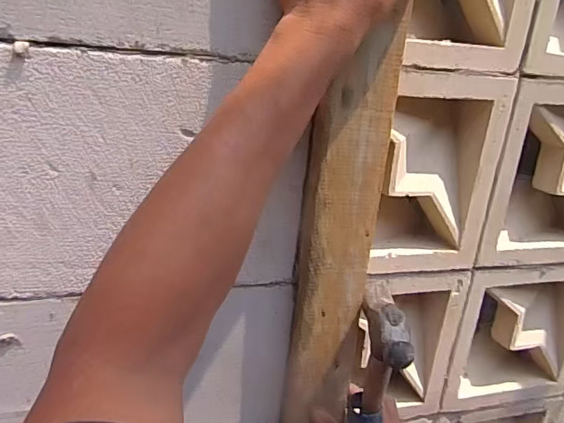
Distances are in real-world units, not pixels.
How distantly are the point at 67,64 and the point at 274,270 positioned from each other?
0.797 ft

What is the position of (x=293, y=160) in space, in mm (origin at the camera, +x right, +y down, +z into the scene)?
(9, -44, 420)

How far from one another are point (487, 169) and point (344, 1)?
0.823ft

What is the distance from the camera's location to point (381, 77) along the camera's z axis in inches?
15.38

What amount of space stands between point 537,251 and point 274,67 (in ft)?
1.288

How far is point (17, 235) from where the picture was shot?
0.366 metres

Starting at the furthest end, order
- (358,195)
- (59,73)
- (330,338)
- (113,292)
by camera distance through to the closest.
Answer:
(330,338) > (358,195) > (59,73) > (113,292)

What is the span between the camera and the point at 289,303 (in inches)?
18.41

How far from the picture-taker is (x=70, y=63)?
1.111 feet

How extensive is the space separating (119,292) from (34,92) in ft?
0.589

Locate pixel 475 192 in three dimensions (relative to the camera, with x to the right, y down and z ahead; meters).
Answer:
(0.191, -0.019, 0.489)

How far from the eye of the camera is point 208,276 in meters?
0.276

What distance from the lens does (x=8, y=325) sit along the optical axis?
0.389 m

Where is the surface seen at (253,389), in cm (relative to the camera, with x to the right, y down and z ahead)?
(-3.0, 18.4, 49.2)

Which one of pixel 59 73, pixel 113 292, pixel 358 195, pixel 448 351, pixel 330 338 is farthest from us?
pixel 448 351

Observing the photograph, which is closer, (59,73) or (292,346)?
(59,73)

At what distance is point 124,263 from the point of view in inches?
10.15

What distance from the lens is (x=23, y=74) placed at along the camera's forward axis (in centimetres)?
33.1

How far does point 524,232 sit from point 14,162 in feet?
1.700

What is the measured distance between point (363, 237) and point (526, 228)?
23.6cm

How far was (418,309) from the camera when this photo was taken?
1.855ft

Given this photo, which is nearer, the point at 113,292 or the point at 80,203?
the point at 113,292

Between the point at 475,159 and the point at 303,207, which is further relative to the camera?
the point at 475,159
